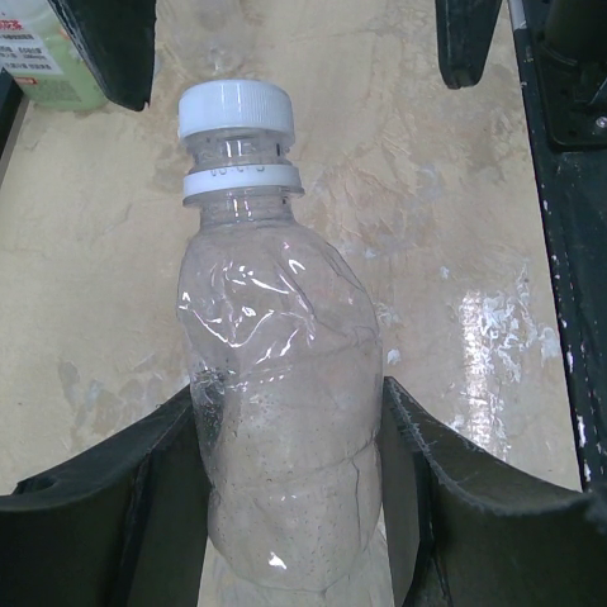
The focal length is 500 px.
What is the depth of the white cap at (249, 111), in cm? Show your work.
Real size ≈ 2.8 cm
Endpoints: (179, 106), (291, 114)
Size in pixels = √((291 - 179)² + (114 - 106)²) = 112 px
Depth = focal length × real size / size in pixels = 500 × 2.8 / 112 = 12.5 cm
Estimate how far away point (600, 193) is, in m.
0.35
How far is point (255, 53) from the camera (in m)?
0.44
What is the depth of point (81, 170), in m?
0.40
